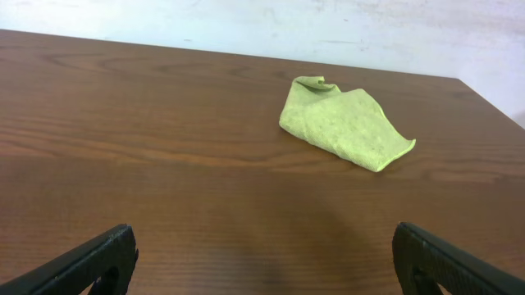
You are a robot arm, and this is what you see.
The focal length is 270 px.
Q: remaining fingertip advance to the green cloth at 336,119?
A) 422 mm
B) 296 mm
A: B
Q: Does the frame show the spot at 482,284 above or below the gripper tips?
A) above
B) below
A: B
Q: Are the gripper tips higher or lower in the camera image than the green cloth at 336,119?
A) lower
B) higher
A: A
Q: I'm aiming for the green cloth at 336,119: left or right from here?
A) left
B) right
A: B
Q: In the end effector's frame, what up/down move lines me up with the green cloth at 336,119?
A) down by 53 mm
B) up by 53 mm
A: A
